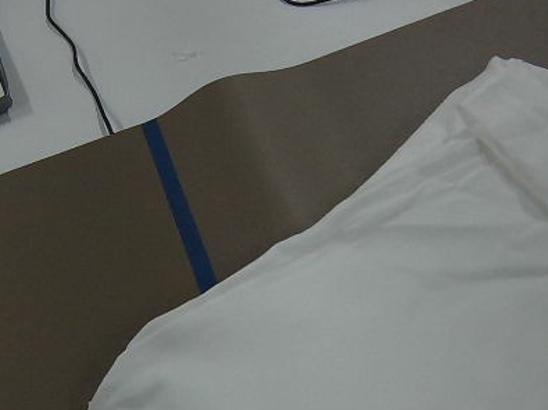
Say which is nearer to the lens: the spot at (103, 216) or the spot at (113, 360).
1: the spot at (113, 360) 2: the spot at (103, 216)
=> 1: the spot at (113, 360)
Say which is nearer to the lens: the spot at (110, 61) or the spot at (65, 292).
1: the spot at (110, 61) 2: the spot at (65, 292)
=> 2: the spot at (65, 292)
At what distance from the camera does the spot at (115, 262) appear?
1: 13.3 in 2: 8.2 in
=> 1: 13.3 in
